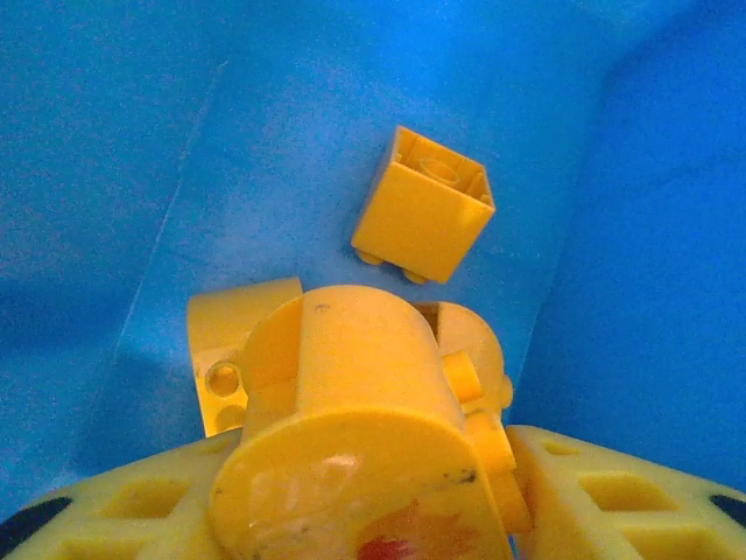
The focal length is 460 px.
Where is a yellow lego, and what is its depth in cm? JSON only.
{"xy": [431, 203], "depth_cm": 12.5}
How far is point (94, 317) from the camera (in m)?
0.112
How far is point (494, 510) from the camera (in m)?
0.063
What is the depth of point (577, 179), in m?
0.163
